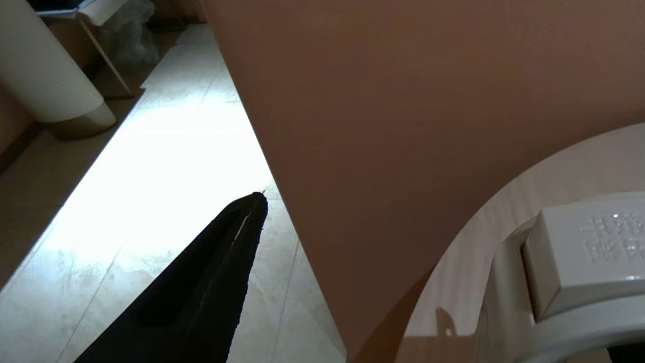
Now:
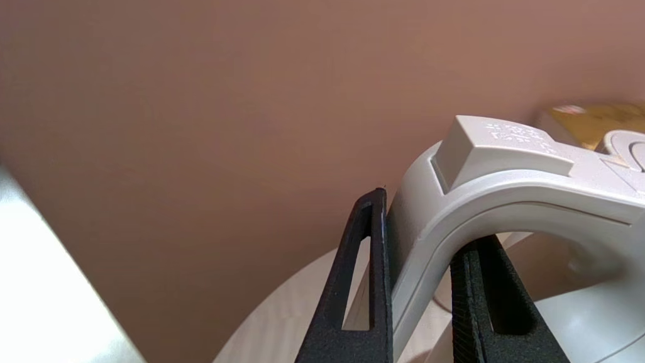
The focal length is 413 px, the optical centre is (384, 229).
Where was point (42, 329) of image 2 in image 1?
[196, 206]
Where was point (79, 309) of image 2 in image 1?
[225, 192]
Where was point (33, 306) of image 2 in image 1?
[188, 184]
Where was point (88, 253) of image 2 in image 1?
[263, 110]
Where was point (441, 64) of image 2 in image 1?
out of view
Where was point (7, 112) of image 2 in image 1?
out of view
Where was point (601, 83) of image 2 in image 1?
out of view
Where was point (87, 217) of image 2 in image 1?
[266, 62]
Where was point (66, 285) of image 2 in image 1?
[213, 169]
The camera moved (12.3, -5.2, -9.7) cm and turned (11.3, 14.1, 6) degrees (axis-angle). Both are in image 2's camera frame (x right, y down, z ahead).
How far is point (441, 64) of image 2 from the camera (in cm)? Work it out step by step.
In image 1: out of view, so can't triangulate
Estimated depth ≈ 42.6 cm
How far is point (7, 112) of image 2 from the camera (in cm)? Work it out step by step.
In image 1: out of view, so can't triangulate
Estimated depth ≈ 37.7 cm
